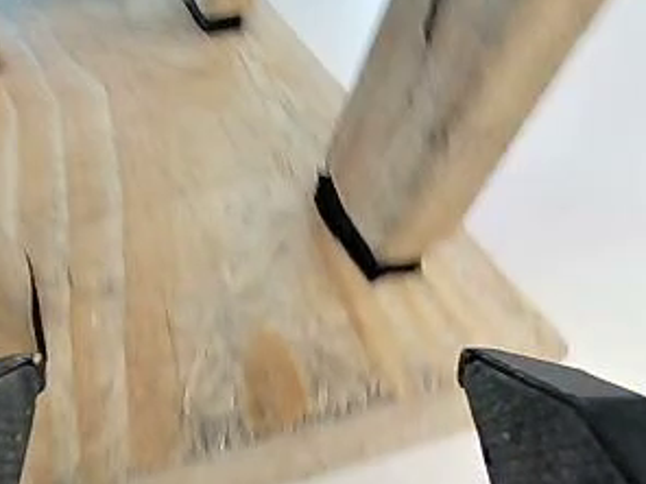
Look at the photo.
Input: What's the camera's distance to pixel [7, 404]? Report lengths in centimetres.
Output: Estimated at 8 centimetres.
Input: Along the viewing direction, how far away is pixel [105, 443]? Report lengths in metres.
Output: That's 0.14 metres.
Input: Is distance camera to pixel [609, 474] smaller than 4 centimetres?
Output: no
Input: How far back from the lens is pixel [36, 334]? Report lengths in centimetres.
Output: Roughly 15 centimetres from the viewpoint.
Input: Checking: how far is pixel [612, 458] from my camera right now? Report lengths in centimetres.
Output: Roughly 6 centimetres.
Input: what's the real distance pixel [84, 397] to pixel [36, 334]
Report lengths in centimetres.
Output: That's roughly 2 centimetres.
